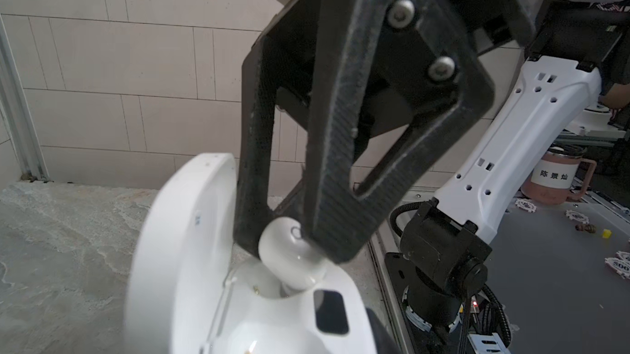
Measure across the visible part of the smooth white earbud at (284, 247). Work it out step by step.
Physical size ≈ 1.9 cm
Edge pixels: (267, 226), (315, 285)
Size in the image = √((315 - 267)² + (285 - 226)²) = 76 px
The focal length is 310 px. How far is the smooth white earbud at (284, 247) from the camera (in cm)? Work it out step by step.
Depth = focal length × physical size / size in the image = 310 × 1.9 / 76 = 7.8 cm
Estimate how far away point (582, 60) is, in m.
0.311
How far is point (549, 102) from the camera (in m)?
0.314
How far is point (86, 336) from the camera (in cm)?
37.4
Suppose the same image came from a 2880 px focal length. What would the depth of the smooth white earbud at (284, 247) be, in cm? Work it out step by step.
Depth = focal length × physical size / size in the image = 2880 × 1.9 / 76 = 72.0 cm
